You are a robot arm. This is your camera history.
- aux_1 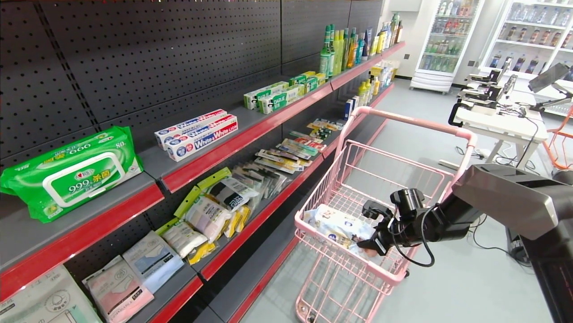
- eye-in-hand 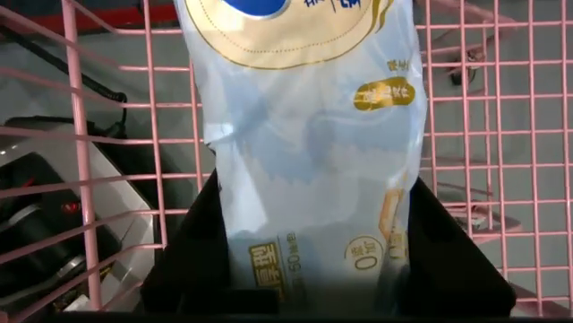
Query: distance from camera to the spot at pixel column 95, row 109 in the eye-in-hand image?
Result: 27.1 in
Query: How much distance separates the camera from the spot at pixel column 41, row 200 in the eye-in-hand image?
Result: 23.5 in
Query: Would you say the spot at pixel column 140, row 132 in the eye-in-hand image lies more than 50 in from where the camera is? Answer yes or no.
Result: No
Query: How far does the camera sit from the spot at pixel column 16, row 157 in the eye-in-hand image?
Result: 22.7 in
